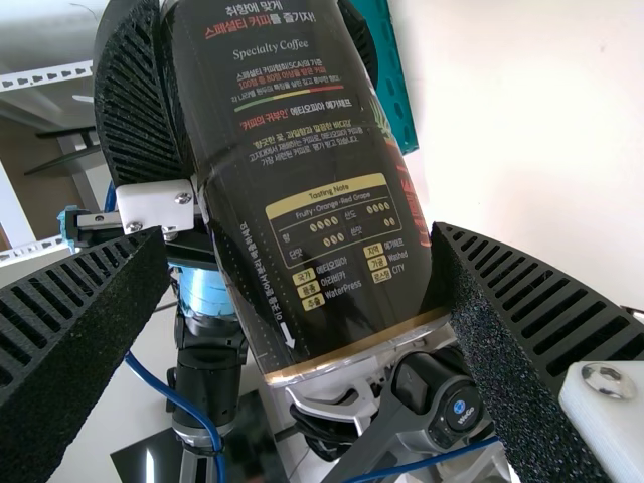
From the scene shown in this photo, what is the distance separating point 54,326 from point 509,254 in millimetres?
97

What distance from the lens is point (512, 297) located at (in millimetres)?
80

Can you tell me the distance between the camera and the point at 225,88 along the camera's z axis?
0.337ft

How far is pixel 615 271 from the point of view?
32.1 centimetres

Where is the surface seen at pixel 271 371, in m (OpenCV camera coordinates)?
(-0.013, 0.033, 0.101)

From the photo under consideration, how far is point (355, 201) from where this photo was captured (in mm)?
100

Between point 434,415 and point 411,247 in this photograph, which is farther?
point 434,415

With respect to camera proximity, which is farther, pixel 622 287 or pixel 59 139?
pixel 59 139

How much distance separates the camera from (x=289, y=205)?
98 millimetres

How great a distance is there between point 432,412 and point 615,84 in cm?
31.4

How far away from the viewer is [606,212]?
313 mm

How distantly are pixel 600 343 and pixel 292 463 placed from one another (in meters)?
2.898

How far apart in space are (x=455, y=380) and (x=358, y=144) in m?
0.354

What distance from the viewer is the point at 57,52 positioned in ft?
3.191

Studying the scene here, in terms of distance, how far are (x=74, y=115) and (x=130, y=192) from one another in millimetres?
1232

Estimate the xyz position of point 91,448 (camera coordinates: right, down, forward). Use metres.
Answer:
(-1.358, 1.214, 2.290)

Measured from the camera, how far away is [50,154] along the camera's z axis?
4.033 feet

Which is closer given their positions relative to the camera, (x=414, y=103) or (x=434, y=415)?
(x=434, y=415)

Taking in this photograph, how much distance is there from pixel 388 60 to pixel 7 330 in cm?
49.6

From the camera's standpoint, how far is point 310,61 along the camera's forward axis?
9.5cm

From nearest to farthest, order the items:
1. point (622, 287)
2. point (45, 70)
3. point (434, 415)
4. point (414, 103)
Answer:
1. point (622, 287)
2. point (434, 415)
3. point (414, 103)
4. point (45, 70)

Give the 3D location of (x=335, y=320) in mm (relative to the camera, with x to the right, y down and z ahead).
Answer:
(3, 19, 96)

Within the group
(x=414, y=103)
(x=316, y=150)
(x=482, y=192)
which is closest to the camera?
(x=316, y=150)
